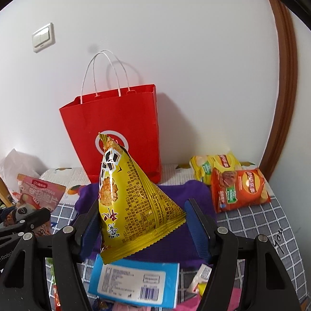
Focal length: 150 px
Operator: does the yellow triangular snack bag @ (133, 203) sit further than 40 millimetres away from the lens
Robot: yes
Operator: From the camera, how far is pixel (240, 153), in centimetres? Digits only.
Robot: 52.0
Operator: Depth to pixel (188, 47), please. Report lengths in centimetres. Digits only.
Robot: 31.5
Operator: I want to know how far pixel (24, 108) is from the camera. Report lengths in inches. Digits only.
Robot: 14.7
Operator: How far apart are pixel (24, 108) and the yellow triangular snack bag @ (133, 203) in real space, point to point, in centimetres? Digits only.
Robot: 60.1
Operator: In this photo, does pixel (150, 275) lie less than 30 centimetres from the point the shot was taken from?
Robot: yes
